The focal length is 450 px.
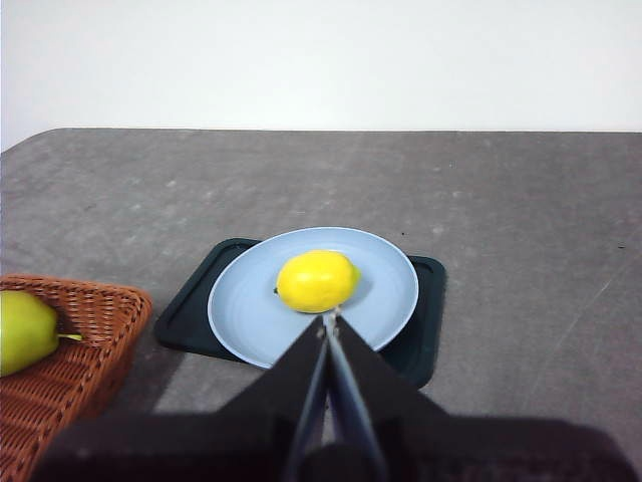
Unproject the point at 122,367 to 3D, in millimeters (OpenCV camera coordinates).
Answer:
(-177, 109, 391)

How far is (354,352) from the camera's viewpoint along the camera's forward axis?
0.103 m

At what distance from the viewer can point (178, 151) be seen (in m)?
0.818

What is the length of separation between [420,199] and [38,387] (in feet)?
1.543

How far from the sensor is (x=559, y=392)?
1.177 feet

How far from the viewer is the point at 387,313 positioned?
429mm

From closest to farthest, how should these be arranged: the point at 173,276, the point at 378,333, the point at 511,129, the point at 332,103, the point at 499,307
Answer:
the point at 378,333 < the point at 499,307 < the point at 173,276 < the point at 511,129 < the point at 332,103

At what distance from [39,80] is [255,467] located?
3.654ft

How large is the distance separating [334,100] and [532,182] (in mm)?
358

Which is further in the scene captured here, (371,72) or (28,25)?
(28,25)

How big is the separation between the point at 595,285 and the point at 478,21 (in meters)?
0.421

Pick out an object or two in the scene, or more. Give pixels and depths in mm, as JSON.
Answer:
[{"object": "yellow lemon", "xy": [317, 282], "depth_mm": 412}, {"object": "light blue plate", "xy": [387, 290], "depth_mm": 454}, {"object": "black tray", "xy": [191, 311], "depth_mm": 470}, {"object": "brown wicker basket", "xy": [60, 371], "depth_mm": 419}, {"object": "green apple", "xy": [26, 330], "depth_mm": 394}]

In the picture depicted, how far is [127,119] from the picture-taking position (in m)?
0.932

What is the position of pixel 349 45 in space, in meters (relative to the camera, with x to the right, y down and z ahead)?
(0.033, -0.311, 0.726)

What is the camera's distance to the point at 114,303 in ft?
1.380

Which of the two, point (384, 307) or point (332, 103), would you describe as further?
point (332, 103)

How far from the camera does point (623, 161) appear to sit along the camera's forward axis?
0.625 m

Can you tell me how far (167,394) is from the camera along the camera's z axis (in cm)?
39.8
